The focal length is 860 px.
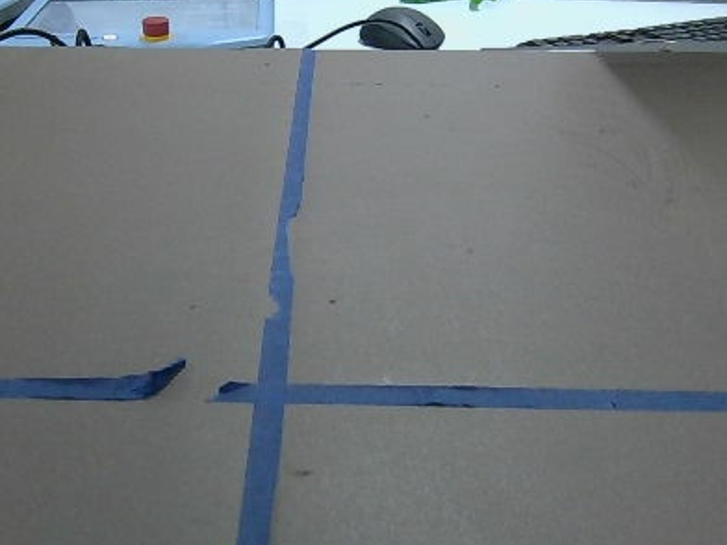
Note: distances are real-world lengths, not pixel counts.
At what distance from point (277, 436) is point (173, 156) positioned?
233mm

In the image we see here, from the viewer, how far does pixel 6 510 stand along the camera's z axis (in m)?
0.238

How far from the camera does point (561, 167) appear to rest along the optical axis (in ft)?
1.511

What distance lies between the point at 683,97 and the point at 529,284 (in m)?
0.269

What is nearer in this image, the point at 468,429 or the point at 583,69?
the point at 468,429

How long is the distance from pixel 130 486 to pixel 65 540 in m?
0.025

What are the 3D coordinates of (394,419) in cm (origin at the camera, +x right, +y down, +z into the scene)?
(1.0, 4.8, 28.1)

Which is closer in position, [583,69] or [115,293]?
[115,293]

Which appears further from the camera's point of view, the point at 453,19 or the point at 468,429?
the point at 453,19

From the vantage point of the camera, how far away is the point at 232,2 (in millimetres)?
1043

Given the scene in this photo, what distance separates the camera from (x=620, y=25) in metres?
1.089

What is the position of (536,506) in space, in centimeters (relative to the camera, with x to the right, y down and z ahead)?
(5.0, 6.7, 25.1)

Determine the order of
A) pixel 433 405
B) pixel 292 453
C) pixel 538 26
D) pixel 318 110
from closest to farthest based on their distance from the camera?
pixel 292 453, pixel 433 405, pixel 318 110, pixel 538 26

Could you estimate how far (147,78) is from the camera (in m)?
0.566

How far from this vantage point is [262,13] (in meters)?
0.998

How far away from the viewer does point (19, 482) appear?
0.247m

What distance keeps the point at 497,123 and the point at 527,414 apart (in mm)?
265

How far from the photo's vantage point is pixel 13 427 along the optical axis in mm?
268

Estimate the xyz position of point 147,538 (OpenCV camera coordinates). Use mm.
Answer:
(-59, 73, 232)

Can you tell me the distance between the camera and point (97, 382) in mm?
289

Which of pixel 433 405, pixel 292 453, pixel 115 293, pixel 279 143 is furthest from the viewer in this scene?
pixel 279 143

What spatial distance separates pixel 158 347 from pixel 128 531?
3.42 inches
